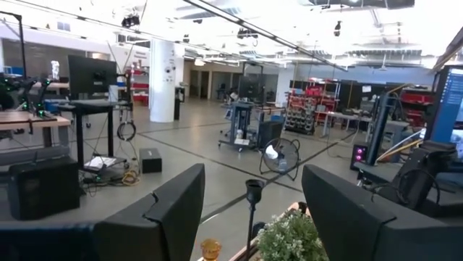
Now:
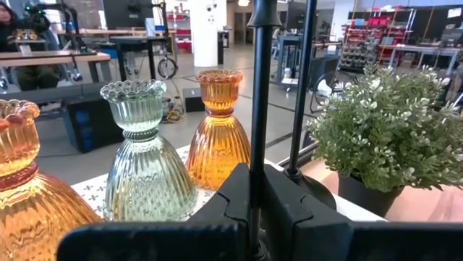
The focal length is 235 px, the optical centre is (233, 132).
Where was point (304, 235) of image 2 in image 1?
on the gripper
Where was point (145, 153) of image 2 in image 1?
out of view
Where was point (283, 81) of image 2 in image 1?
[235, 142]
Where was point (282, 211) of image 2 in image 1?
on the gripper
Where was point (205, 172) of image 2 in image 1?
out of view
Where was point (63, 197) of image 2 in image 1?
out of view
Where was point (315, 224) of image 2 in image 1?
on the gripper
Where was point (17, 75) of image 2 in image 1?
out of view
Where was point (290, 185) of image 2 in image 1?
on the gripper
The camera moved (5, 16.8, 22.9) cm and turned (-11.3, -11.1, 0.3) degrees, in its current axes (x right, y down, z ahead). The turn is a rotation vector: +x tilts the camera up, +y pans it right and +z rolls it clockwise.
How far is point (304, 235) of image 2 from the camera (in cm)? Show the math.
In image 1: it moves with the camera, so can't triangulate
Depth by eye ≈ 5.4 cm
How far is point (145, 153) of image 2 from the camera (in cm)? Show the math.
In image 1: out of view, so can't triangulate
Depth by eye ≈ 15.6 cm
